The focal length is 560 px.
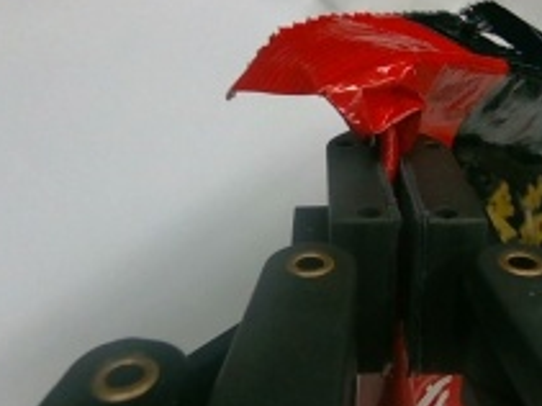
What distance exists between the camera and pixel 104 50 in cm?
35.3

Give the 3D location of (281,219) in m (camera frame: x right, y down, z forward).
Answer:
(0.006, 0.009, 0.295)

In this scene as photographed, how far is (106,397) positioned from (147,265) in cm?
21.6

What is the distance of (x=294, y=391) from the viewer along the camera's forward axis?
56mm

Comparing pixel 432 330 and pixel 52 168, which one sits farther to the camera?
pixel 52 168

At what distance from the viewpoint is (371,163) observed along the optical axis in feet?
0.328

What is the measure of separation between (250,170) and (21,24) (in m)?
0.172

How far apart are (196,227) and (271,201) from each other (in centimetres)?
4.2

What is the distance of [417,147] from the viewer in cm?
10.4

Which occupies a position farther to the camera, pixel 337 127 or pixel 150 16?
pixel 150 16

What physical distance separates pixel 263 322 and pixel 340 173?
0.127 ft

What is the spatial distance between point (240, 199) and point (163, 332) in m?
0.081

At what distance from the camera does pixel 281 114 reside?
33.9 cm

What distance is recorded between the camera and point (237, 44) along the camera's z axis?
14.58 inches

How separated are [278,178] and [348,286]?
241mm

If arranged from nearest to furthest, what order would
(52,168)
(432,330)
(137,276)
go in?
(432,330)
(137,276)
(52,168)

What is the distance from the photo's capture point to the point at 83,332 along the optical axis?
0.251 m

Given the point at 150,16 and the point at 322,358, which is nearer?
the point at 322,358

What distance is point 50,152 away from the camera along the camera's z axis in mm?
303

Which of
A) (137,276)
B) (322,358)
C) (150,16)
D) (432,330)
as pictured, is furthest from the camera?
(150,16)

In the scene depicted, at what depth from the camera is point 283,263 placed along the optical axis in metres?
0.078

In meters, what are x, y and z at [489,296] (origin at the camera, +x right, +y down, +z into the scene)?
(0.028, 0.012, 0.069)

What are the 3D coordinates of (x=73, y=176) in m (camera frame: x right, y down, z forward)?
(-0.098, -0.014, 0.297)
